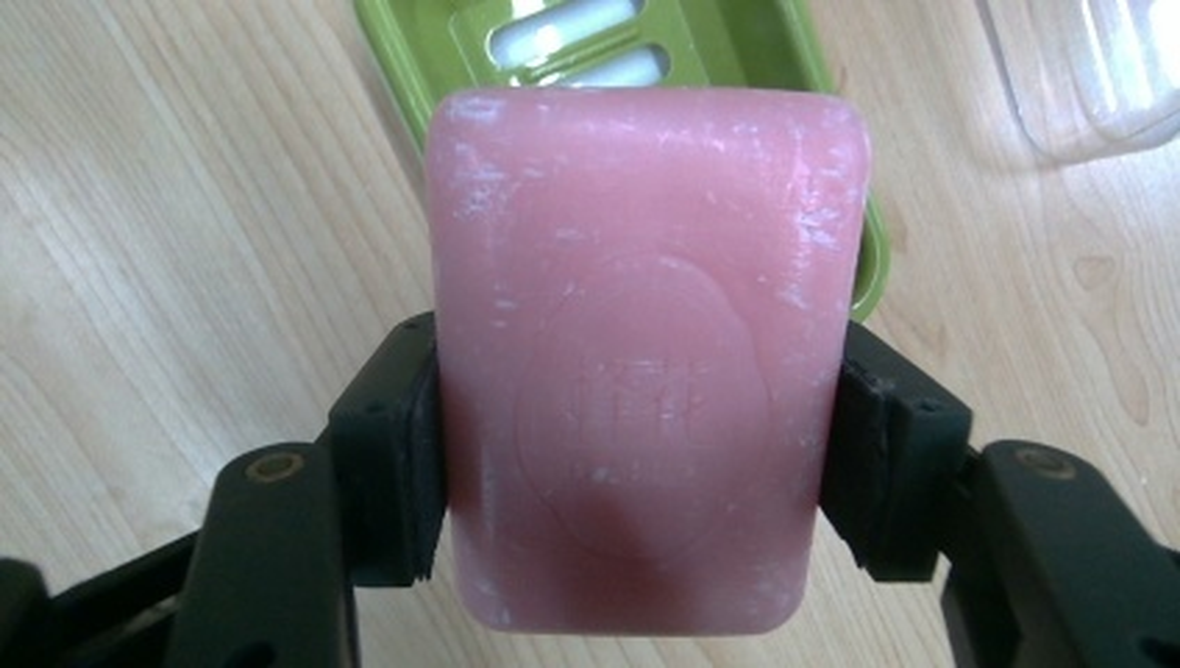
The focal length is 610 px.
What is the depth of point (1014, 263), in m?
0.187
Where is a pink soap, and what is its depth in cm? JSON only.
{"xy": [644, 212], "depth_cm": 5.6}
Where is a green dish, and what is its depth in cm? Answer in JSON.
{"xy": [727, 43], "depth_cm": 14.6}
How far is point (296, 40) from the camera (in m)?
0.153
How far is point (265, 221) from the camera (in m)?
0.156
